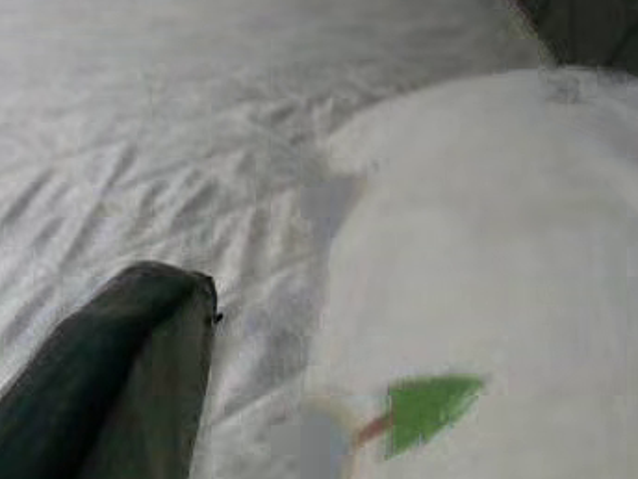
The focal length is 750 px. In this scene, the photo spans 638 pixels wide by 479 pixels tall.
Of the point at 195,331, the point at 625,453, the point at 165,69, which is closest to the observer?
the point at 195,331

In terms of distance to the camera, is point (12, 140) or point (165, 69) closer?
point (12, 140)

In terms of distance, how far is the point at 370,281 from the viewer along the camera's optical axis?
0.386 m

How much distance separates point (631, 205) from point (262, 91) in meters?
0.604

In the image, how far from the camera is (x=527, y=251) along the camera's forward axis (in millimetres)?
342

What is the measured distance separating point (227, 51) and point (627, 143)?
2.252 feet

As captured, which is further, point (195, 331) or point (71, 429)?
point (195, 331)

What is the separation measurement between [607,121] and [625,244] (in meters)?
0.134

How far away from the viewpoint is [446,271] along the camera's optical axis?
0.354 metres

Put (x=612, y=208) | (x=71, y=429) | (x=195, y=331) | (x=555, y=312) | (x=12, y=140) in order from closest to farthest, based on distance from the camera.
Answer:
(x=71, y=429), (x=195, y=331), (x=555, y=312), (x=612, y=208), (x=12, y=140)

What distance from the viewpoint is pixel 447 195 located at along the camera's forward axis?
40.4 centimetres

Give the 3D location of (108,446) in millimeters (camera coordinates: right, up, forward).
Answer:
(-19, -19, 69)

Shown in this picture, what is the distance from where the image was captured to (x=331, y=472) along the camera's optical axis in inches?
12.42

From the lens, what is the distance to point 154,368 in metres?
0.082

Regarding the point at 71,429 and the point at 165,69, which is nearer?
the point at 71,429

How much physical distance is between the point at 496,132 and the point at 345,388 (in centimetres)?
19.0

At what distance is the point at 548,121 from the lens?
0.443m

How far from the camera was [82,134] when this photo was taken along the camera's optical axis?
2.622 feet

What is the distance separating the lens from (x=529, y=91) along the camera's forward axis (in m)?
0.491

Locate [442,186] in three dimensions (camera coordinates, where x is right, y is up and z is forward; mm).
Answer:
(69, 29, 414)

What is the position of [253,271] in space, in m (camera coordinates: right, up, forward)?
(-0.051, -0.026, 0.605)

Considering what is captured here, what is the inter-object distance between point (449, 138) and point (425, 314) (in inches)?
6.18

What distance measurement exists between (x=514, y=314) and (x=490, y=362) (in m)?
0.026
